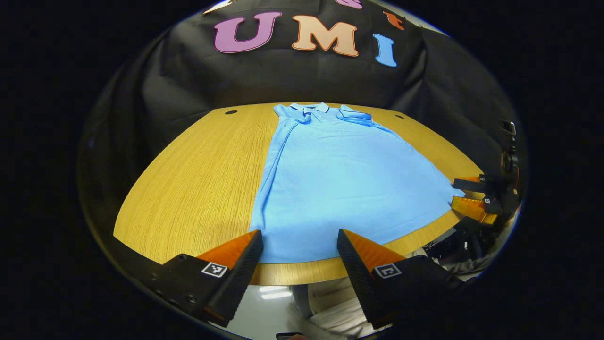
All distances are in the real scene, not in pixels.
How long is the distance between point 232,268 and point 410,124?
780mm

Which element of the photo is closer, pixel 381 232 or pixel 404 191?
pixel 381 232

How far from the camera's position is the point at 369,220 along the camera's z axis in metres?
0.166

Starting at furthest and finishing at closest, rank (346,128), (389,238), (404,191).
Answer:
1. (346,128)
2. (404,191)
3. (389,238)

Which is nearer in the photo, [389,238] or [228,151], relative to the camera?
[389,238]

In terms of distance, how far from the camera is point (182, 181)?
0.211 meters

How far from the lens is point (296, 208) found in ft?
0.598

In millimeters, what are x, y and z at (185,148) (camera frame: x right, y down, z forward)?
(-305, -74, 305)

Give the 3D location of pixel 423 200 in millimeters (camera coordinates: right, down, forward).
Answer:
(202, 50, 185)

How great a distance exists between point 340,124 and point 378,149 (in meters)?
0.161

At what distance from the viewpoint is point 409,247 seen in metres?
0.128

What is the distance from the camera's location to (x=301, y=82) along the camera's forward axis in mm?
587

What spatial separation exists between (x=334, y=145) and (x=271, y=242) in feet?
0.802

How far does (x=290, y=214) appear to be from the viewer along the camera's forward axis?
0.175 meters

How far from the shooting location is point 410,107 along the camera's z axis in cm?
64.4

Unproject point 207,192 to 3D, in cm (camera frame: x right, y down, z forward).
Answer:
(-14.2, 3.3, 19.6)

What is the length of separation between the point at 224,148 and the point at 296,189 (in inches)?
8.17

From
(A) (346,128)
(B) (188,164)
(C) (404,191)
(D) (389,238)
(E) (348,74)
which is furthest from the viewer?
(E) (348,74)

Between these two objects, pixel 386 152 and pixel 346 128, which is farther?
pixel 346 128

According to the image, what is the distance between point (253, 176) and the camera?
228 millimetres

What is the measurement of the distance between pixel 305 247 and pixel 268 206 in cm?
7.4

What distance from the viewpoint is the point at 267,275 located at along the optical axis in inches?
4.54

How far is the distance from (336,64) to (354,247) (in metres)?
0.791
